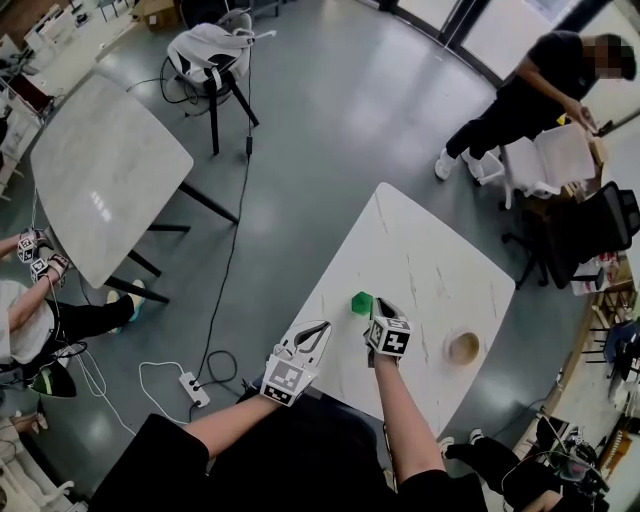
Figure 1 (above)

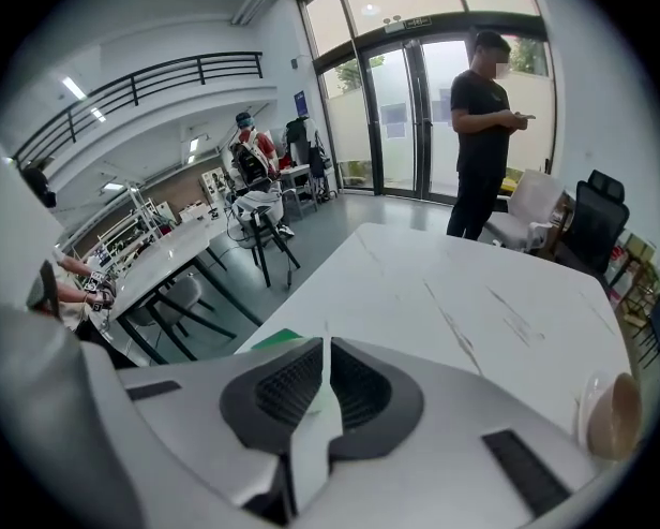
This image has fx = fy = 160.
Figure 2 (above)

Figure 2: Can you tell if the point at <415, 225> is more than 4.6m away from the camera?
No

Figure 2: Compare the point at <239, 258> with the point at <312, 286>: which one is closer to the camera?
point at <312, 286>

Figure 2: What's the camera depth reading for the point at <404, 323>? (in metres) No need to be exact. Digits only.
0.2

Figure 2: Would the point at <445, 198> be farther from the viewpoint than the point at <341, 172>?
No

